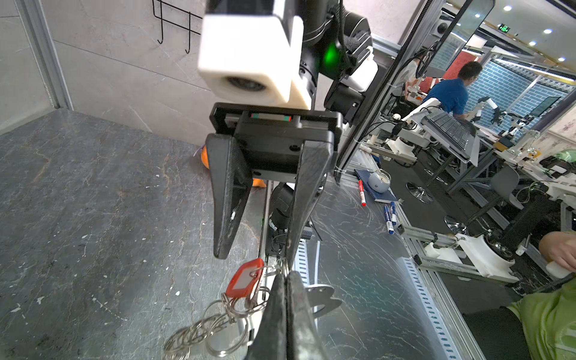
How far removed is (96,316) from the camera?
339mm

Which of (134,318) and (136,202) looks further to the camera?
(136,202)

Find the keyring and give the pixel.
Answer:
(218, 314)

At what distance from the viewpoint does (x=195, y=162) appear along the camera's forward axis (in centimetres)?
67.4

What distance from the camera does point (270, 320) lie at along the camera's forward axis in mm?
69

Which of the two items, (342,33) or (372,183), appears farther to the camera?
(372,183)

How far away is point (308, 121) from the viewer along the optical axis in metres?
0.148

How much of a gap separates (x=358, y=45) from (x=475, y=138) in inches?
29.91

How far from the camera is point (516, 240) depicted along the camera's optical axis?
656 millimetres

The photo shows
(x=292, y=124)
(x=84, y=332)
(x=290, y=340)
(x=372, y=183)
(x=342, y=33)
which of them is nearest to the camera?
(x=290, y=340)

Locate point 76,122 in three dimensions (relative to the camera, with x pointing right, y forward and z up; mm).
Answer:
(-665, 633, 140)

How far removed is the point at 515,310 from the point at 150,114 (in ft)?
4.712

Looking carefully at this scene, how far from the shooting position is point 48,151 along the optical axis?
53.1 centimetres

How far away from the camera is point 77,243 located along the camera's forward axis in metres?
0.405

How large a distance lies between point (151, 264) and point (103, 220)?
0.504ft

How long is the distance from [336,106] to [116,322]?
0.562 metres

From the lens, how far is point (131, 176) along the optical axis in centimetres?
55.7

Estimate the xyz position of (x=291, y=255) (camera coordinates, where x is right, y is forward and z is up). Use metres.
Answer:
(0.002, 0.124, -0.049)
